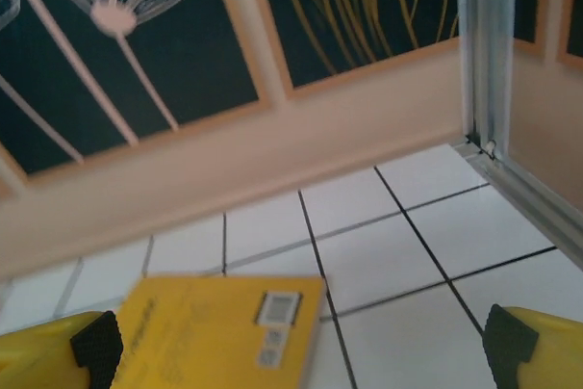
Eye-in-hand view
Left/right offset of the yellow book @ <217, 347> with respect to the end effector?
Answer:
65 mm left.
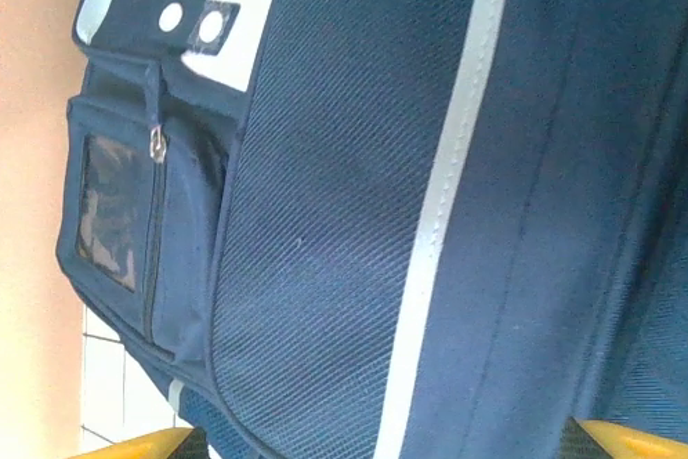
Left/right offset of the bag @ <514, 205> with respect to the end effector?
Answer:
37 mm right.
